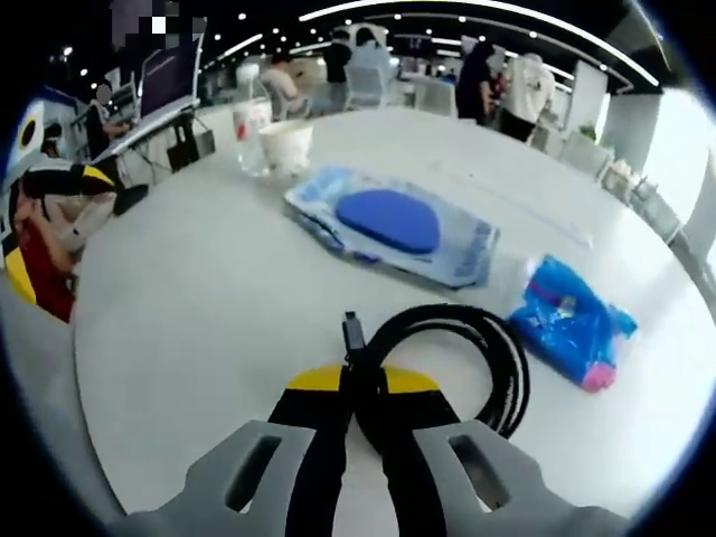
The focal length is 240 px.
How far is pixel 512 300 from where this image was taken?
0.170 m

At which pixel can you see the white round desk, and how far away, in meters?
[214, 324], 0.148 meters

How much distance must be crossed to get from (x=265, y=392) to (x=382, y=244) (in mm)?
150

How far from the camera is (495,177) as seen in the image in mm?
350

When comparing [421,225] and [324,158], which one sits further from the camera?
[324,158]

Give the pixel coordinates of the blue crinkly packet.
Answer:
(568, 324)

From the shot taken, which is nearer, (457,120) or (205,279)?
(205,279)

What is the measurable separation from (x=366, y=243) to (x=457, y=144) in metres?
0.426

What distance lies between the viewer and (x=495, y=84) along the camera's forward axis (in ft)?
4.934

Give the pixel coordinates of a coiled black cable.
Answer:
(446, 364)

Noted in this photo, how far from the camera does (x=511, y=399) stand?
109 millimetres

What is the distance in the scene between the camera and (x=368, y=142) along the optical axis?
43.2 cm

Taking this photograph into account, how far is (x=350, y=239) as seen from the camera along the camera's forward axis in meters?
0.210

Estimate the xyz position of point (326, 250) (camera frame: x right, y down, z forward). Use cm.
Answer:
(-3.2, -1.2, 20.7)

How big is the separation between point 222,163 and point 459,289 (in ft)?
1.512

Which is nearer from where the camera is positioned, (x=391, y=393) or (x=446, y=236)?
(x=391, y=393)

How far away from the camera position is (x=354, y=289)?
0.177 metres

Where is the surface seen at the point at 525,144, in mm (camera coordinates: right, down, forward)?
(587, -431, 629)

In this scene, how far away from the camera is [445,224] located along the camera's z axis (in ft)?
0.724

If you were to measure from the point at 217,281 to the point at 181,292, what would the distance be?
1.55 inches
